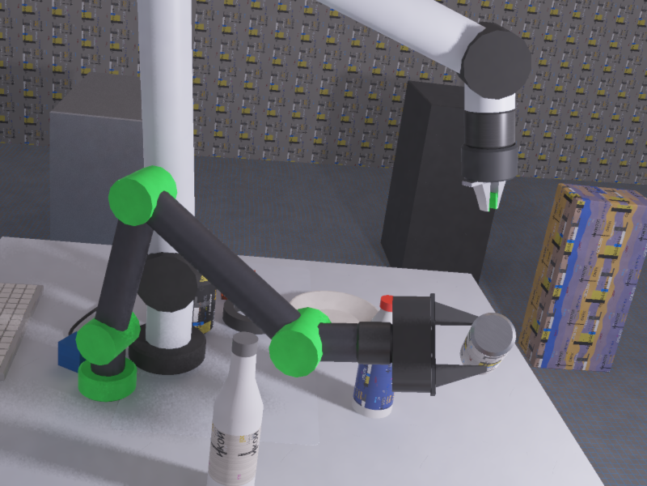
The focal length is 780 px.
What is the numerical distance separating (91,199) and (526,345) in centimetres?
163.2

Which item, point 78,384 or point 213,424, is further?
point 78,384

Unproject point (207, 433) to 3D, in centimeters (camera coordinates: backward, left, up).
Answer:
(-110.7, 16.5, -27.1)

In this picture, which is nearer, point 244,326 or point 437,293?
point 244,326

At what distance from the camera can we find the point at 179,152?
1124mm

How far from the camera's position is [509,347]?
0.907 m

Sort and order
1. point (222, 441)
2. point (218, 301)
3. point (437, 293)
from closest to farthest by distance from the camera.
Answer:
point (222, 441)
point (218, 301)
point (437, 293)

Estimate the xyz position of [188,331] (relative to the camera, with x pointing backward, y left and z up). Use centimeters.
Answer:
(-125.1, 21.8, -14.3)

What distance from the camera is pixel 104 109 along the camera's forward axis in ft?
8.385

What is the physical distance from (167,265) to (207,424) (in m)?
0.241

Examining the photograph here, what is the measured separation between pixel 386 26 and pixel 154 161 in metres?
0.382

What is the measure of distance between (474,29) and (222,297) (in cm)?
70.3

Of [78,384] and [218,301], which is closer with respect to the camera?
[78,384]

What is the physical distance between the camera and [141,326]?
4.237ft

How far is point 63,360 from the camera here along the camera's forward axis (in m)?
1.211

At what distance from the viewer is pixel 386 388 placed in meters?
1.178

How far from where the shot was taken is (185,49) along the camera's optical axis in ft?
3.540

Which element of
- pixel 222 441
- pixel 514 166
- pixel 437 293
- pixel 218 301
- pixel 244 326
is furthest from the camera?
pixel 437 293

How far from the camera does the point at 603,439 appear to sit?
2.431 meters

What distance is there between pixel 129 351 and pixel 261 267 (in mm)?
460

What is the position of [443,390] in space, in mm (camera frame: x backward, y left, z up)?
(-1294, -200, -246)

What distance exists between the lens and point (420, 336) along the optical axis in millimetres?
966

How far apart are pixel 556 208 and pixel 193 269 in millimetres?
1840
